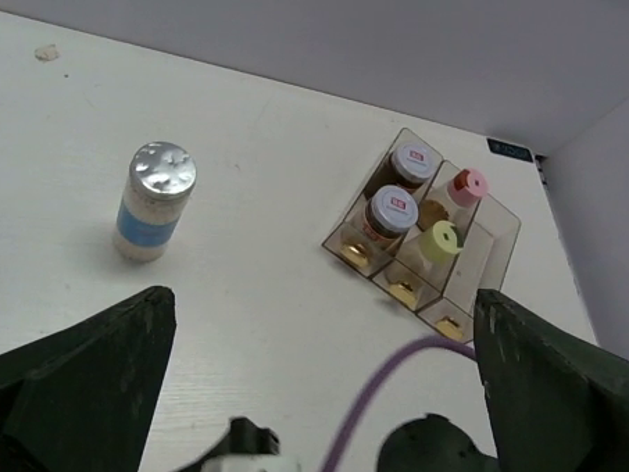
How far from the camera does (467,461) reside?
0.912 ft

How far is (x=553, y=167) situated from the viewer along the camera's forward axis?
3.464ft

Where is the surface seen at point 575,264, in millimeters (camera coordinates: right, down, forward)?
(481, 52, 977)

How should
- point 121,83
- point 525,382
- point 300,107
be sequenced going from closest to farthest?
point 525,382 < point 121,83 < point 300,107

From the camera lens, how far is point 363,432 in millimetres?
625

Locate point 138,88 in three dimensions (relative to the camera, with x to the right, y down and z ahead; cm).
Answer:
(-22.8, -19.1, 71.6)

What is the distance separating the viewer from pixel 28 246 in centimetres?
56.9

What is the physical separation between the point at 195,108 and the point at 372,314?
14.24 inches

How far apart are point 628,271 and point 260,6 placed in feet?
2.340

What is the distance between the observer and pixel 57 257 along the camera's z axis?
576 millimetres

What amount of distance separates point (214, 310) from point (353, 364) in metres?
0.180

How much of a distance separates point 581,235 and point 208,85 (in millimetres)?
702

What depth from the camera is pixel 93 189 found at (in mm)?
627

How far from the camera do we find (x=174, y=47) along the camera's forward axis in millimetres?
757

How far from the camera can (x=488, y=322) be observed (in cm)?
13.1

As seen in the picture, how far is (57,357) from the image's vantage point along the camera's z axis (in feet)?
0.310

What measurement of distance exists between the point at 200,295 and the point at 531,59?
2.008 feet

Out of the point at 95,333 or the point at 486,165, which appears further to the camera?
the point at 486,165

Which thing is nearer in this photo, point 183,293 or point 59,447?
point 59,447

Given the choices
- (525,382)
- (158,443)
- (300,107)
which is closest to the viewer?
(525,382)

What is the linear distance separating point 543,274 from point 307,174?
0.432m

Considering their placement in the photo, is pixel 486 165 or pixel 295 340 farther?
pixel 486 165

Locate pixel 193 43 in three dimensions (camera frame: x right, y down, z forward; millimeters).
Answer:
(-164, -263, 752)
